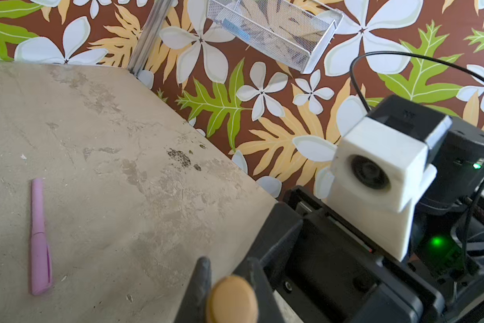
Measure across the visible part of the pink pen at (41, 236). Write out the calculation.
Physical size ≈ 13.3 cm
Opposite edges: (41, 178), (41, 293)
Size in pixels = 293 - 178 = 115 px
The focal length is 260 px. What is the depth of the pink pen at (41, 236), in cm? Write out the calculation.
Distance from the camera = focal length * physical size / size in pixels = 260 * 13.3 / 115 = 30.1 cm
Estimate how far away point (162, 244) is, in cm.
36.6
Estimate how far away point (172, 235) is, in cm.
38.9
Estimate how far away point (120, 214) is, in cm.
36.7
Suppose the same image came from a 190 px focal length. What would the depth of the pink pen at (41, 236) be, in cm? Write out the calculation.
Distance from the camera = focal length * physical size / size in pixels = 190 * 13.3 / 115 = 22.0 cm
